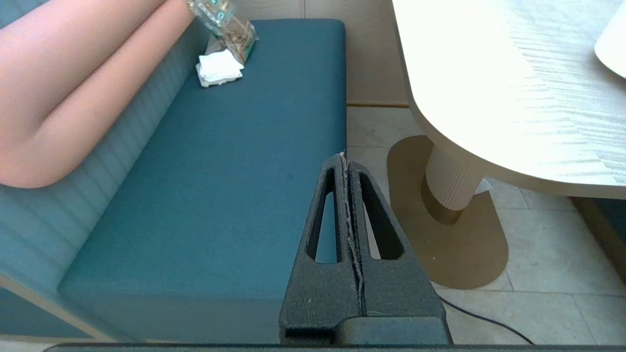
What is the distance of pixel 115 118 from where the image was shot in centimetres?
67.3

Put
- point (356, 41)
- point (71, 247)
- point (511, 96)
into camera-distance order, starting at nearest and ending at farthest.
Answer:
point (511, 96) < point (71, 247) < point (356, 41)

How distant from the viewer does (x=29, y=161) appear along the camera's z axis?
498mm

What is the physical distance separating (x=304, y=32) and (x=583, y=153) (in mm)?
1121

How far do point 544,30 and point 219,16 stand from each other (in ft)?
2.90

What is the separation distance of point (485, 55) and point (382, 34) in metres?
1.05

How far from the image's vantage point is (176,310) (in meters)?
0.62

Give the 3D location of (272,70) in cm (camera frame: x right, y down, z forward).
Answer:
(-14.1, -36.3, 106.4)

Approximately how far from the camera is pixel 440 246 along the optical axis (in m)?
1.13

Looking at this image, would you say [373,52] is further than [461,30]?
Yes

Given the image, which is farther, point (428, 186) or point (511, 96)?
point (428, 186)

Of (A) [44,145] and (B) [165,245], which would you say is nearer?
(A) [44,145]

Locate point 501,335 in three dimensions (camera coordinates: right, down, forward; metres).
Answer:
(0.564, 0.471, 0.954)

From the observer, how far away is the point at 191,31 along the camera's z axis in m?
1.06

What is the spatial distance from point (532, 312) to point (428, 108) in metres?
0.95

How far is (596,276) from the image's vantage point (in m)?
1.07

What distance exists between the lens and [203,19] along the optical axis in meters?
0.99

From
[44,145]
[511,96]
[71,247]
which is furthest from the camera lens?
[71,247]

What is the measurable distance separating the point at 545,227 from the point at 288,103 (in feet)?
3.51

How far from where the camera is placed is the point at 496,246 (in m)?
1.13

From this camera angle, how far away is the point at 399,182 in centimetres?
133.2

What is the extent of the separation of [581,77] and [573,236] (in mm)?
984

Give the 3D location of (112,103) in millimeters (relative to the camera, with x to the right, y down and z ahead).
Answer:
(-422, -158, 661)
